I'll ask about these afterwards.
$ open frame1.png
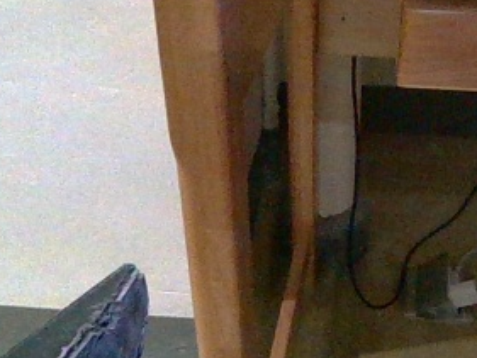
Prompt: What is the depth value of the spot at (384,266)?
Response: 1134 millimetres

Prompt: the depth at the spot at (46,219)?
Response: 867 millimetres

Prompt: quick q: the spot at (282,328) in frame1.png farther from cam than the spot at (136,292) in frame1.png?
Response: yep

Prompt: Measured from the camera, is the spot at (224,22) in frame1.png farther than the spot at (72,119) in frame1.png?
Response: nope

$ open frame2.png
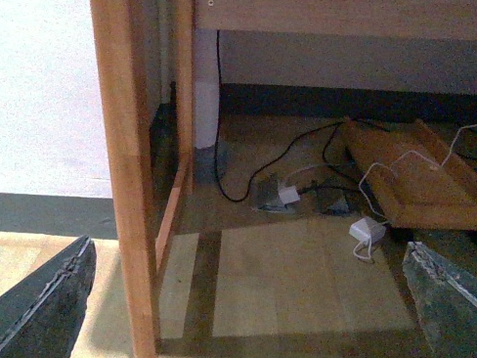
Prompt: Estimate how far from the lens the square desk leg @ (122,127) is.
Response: 381 millimetres

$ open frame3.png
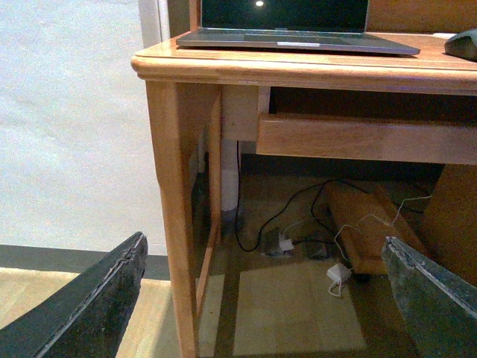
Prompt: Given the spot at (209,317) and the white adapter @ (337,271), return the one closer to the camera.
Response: the spot at (209,317)

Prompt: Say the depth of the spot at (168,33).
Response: 587 millimetres

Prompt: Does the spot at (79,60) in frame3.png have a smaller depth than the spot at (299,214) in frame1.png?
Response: yep

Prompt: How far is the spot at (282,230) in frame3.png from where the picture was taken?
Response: 1175 millimetres

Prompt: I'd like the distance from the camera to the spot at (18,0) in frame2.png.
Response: 578 millimetres

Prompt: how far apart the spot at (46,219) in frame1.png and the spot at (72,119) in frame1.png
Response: 154 millimetres

